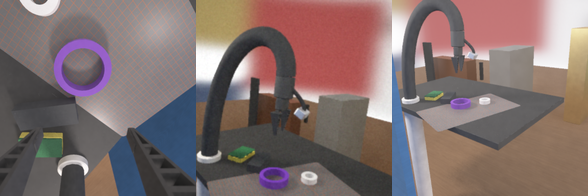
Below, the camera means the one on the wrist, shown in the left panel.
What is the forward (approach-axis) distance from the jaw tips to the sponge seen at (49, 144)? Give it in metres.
0.148 metres
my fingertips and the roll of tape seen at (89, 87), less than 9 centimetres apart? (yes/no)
no
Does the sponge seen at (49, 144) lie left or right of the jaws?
left
